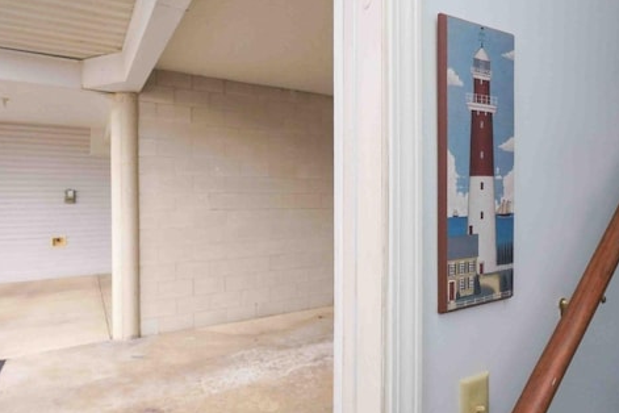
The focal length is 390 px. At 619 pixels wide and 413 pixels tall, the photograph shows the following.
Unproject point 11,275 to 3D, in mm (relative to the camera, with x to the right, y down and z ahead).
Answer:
(-4869, 1120, 5829)

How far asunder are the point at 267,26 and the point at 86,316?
148 inches

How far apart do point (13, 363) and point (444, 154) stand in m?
3.78

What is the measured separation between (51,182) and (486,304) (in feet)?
23.7

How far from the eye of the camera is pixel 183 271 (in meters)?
4.02

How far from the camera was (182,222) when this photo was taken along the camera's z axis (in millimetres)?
4029

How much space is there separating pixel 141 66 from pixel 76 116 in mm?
3053

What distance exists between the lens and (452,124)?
0.78 meters

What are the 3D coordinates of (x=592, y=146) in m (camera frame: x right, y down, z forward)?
(0.73, -0.15, 1.12)

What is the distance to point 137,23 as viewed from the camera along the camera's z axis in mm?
2727

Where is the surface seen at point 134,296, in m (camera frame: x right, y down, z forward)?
(-1.76, 0.90, 3.69)

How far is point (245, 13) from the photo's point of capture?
2850mm

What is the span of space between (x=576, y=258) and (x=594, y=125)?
14.1 inches

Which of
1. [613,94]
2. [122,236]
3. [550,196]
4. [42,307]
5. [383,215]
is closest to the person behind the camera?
[383,215]

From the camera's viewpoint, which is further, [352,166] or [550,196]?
[550,196]

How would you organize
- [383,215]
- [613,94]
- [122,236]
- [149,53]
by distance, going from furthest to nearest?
[122,236] > [149,53] > [613,94] > [383,215]

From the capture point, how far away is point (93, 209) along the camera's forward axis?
21.7 ft

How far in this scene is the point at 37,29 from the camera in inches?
115

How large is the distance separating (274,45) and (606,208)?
9.56ft

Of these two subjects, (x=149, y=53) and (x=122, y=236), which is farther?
(x=122, y=236)

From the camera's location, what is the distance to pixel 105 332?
12.5 feet

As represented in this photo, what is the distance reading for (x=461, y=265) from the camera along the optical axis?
2.60 feet

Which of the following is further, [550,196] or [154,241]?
[154,241]
